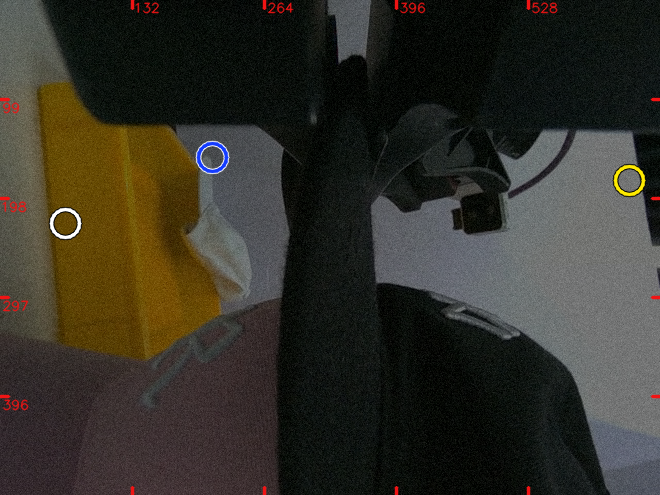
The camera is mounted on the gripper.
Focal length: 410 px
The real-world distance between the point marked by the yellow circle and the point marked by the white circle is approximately 100.8 cm.
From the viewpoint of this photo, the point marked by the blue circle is 73.5 cm away.
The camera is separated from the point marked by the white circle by 29.2 cm.
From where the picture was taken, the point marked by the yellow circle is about 85.0 cm away.
